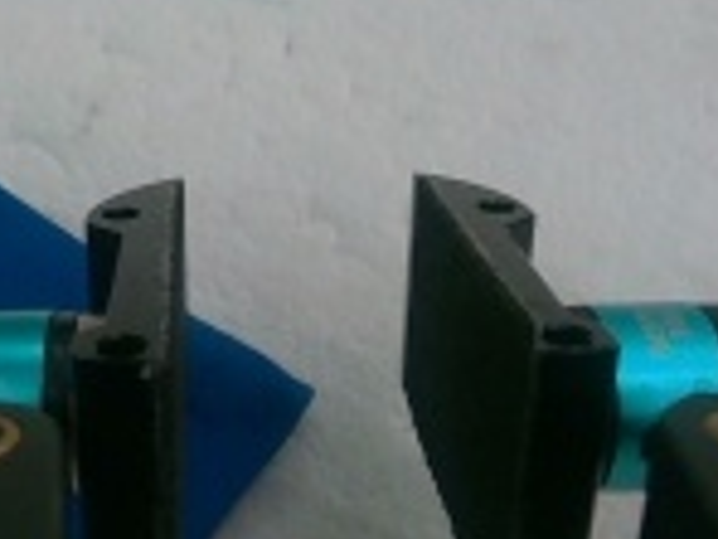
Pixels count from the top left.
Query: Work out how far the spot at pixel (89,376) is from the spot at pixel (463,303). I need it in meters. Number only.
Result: 0.035
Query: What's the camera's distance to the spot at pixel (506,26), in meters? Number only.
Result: 0.153
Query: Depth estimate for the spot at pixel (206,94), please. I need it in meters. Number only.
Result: 0.149
